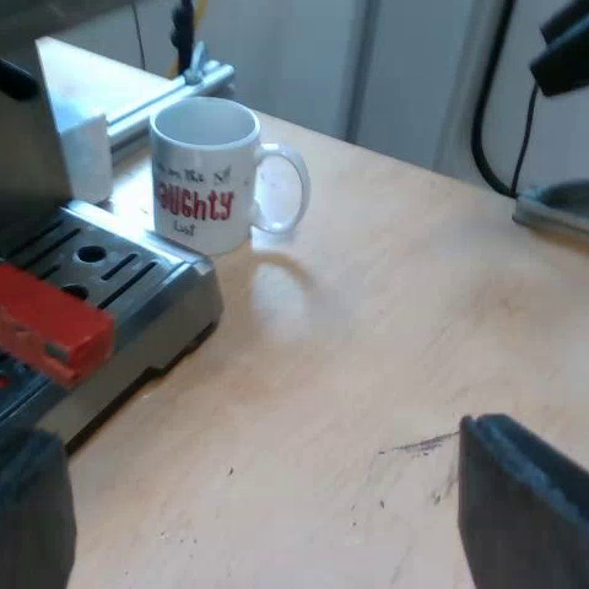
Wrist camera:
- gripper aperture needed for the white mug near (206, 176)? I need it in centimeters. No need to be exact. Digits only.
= 12
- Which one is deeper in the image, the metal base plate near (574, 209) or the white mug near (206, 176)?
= metal base plate
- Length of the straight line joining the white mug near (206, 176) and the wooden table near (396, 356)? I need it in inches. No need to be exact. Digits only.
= 7
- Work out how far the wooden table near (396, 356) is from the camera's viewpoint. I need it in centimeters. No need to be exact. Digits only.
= 50
